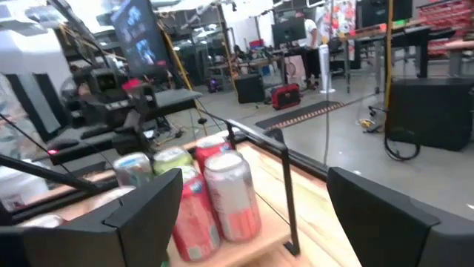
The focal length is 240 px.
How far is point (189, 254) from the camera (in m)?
0.328
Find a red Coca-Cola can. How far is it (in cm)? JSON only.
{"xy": [212, 144], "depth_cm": 40.8}
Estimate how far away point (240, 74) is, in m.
4.967
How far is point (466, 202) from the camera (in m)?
1.394
